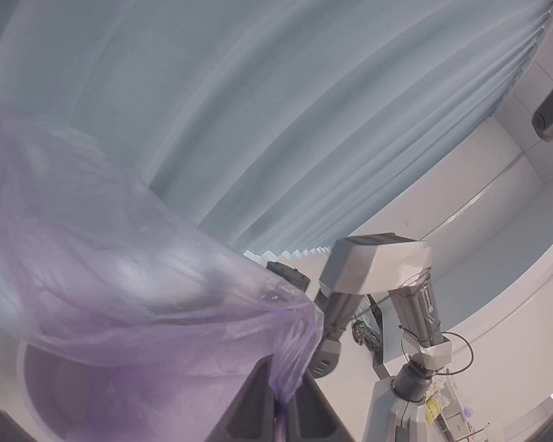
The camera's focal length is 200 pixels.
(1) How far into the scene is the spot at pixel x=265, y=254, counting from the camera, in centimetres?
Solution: 112.7 centimetres
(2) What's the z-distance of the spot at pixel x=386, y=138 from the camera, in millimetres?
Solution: 713 millimetres
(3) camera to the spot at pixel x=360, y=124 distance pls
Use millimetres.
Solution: 489 millimetres
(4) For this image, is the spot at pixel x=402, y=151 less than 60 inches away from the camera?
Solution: Yes
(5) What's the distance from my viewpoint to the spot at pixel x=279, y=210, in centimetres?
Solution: 76.5 centimetres
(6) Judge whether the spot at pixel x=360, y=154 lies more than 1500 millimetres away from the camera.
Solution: No
